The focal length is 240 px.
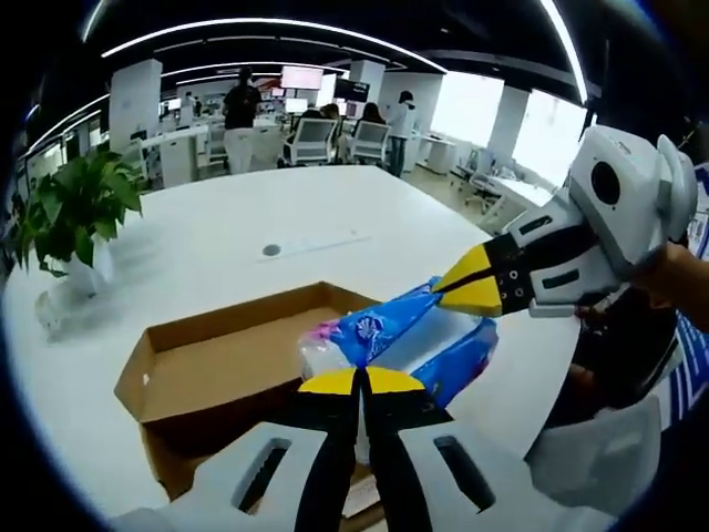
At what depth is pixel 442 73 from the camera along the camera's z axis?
4.13 m

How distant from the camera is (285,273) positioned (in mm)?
431

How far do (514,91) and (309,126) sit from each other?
14.285 feet

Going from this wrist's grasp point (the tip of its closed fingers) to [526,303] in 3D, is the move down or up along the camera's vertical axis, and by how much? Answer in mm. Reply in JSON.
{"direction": "up", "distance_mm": 27}

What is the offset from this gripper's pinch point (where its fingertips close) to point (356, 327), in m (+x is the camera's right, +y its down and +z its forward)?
(-0.001, -0.015, 0.004)

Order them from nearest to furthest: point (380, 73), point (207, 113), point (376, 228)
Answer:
point (376, 228) → point (207, 113) → point (380, 73)

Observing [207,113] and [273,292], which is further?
[207,113]

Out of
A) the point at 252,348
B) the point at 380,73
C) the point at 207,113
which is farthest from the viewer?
the point at 380,73

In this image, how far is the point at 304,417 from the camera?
0.07 meters

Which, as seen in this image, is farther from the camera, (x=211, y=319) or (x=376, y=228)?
(x=376, y=228)

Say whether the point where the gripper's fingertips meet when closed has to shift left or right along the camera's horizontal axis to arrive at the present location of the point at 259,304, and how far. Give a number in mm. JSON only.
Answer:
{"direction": "left", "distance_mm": 146}

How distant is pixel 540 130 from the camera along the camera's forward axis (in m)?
3.00

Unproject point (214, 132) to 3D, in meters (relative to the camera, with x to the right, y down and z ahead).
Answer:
(-1.770, -1.563, 2.054)

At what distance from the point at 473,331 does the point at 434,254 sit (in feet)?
1.48

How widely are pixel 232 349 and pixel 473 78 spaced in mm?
6101

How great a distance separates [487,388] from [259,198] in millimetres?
757

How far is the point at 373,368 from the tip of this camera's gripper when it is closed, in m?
0.02

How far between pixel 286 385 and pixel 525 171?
503.3 cm

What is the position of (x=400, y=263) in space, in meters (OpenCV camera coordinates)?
(0.084, -0.001, 0.520)

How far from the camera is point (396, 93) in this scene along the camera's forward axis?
5282 mm

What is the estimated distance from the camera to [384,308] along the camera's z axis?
13.6cm

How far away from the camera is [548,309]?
101mm

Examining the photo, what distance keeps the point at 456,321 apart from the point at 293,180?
0.84 meters

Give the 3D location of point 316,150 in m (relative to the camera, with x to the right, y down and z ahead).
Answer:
(-0.531, -1.293, 2.420)

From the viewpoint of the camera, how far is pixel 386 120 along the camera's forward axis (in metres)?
3.09

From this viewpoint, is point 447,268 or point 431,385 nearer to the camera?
point 431,385

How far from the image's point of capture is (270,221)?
1.877 feet
